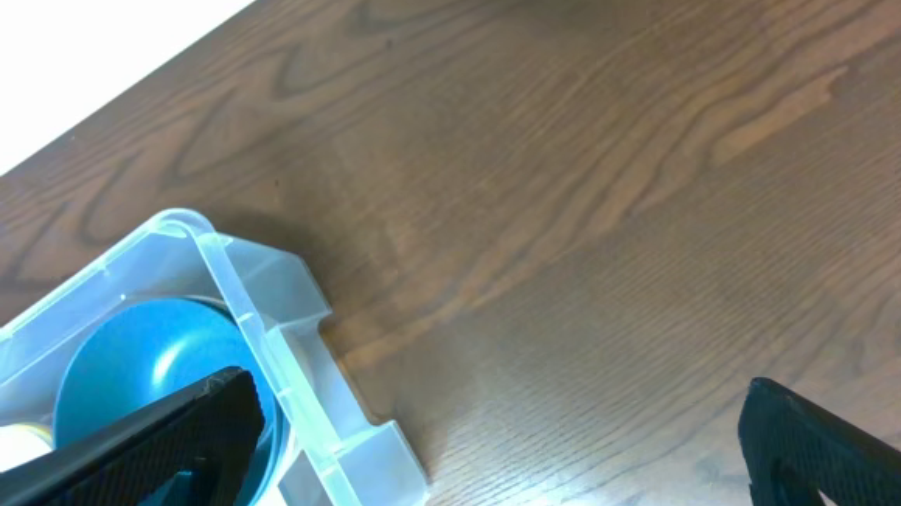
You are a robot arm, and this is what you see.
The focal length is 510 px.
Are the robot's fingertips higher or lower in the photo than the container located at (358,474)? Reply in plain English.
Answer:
The robot's fingertips are higher in the photo.
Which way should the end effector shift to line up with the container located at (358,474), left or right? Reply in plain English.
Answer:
Confirmed: left.
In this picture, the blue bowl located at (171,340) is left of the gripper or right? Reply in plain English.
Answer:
Left, no doubt.
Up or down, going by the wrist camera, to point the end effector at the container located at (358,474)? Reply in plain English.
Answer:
Down, as the camera sees it.
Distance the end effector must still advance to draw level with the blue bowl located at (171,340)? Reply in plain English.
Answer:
Around 24.6 cm to go.
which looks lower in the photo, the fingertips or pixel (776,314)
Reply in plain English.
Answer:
In the photo, the fingertips appear lower than pixel (776,314).
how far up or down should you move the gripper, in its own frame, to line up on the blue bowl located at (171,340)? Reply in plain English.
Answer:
You'd move 16.9 cm down.
